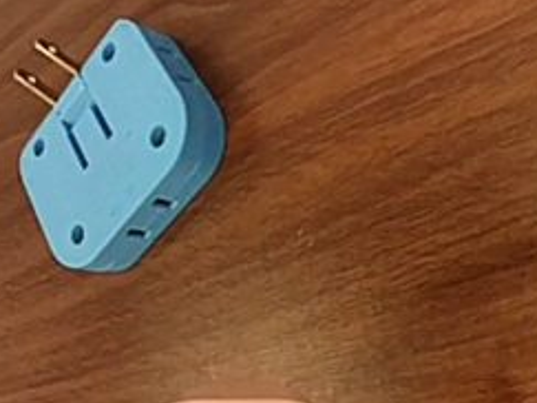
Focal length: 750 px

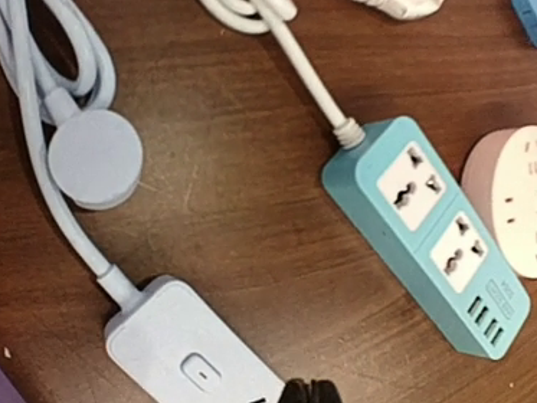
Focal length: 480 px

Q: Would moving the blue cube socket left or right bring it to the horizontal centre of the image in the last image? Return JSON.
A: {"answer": "left"}
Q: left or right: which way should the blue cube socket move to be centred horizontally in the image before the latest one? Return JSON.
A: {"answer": "right"}
